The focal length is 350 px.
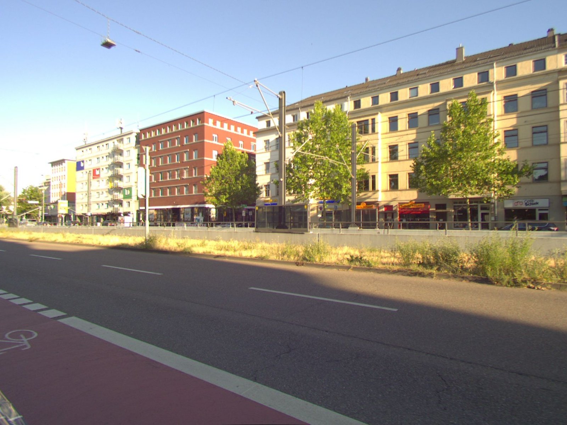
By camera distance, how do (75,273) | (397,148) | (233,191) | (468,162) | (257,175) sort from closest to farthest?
(75,273)
(468,162)
(397,148)
(233,191)
(257,175)

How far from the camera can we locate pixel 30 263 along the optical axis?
11.6 metres

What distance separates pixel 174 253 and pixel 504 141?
3604cm

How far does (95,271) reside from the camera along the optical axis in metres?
9.62

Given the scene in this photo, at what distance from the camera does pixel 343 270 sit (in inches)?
357

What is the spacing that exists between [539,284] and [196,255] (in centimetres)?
969

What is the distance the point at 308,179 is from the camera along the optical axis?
40.5 metres

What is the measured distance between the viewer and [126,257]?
13066mm

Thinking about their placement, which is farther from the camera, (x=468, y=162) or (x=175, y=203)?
(x=175, y=203)

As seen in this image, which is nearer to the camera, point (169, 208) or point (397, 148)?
point (397, 148)

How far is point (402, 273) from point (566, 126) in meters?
34.5

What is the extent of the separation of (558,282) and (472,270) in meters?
1.53

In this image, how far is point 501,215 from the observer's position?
36257 mm

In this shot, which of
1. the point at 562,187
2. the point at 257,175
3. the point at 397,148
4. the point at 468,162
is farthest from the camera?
the point at 257,175

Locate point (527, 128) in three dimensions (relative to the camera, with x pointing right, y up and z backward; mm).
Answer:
(23425, 7901, -35150)

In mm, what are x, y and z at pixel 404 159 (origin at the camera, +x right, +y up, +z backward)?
(14077, 6053, -41906)

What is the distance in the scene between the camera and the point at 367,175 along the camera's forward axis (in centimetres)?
3879

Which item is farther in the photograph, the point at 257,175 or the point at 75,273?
the point at 257,175

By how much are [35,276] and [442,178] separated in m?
34.4

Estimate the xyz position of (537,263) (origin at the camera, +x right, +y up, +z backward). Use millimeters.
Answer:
(4878, -954, -7057)

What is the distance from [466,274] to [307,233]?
825 cm

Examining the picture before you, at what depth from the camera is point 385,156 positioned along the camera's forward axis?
4313 cm

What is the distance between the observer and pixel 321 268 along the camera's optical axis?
9.51m
